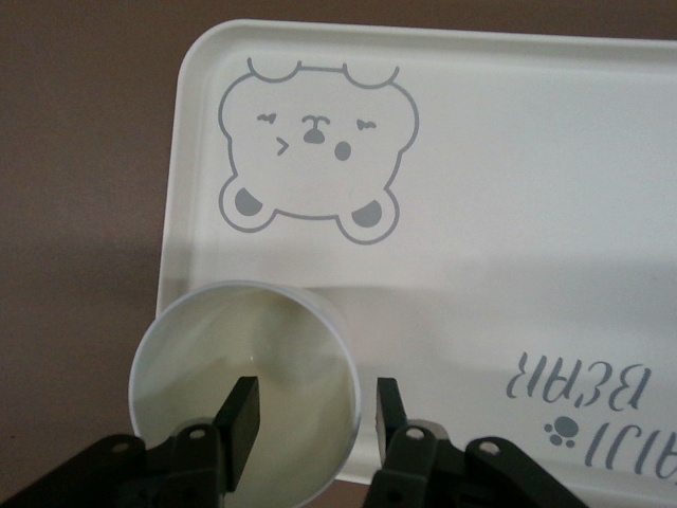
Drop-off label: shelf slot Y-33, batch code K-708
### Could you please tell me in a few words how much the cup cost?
Sorry, the photo can't show that.

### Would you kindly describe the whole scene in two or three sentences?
A pale tray with a grey cartoon bear face and some grey lettering rests on a brown surface, appearing upside down from this view. A white cup stands near its left side, open end towards the camera. Two black gripper fingers reach in from the bottom of the picture.

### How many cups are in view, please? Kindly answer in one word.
One

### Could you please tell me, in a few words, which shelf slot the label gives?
Shelf slot Y-33.

### Determine whether the upright white cup at (286, 339) is located at a distance greater than 3.7 inches from the camera. (Y/N)
Y.

